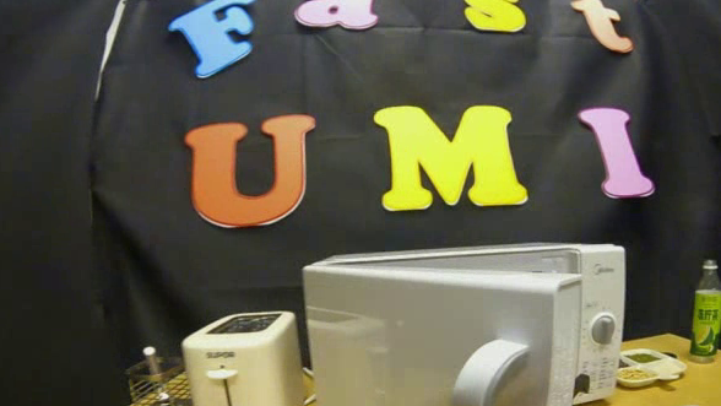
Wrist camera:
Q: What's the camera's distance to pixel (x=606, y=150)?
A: about 86.2 centimeters
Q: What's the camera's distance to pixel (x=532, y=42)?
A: about 96.6 centimeters
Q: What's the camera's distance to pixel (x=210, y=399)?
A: about 36.6 centimeters
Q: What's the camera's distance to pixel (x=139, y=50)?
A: about 91.3 centimeters
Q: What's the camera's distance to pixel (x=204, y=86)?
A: about 90.3 centimeters
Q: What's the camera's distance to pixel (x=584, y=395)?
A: about 39.9 centimeters
